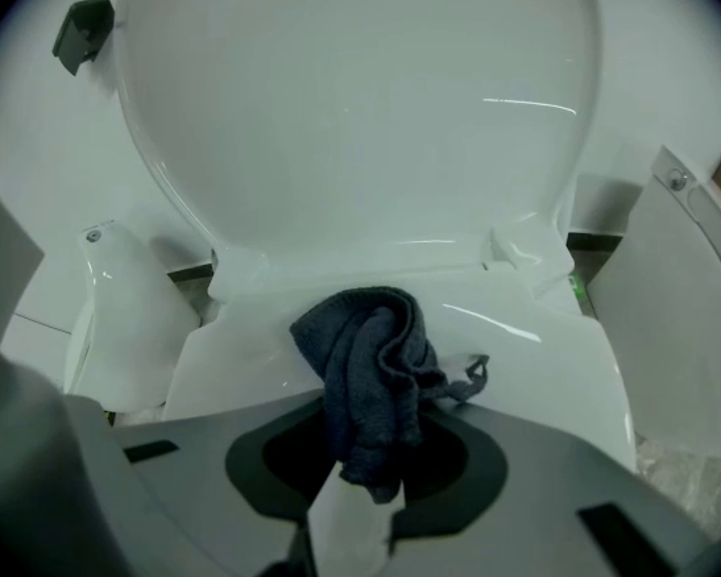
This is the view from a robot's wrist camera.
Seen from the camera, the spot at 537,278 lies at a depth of 4 in.
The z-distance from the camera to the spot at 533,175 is 4 in.
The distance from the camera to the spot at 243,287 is 7 in.
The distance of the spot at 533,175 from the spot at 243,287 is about 10 in.
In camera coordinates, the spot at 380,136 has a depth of 4 in.
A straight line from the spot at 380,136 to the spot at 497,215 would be 4 in long.
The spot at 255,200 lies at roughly 6 in from the camera.
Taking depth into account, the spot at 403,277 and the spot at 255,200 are 5 in apart.
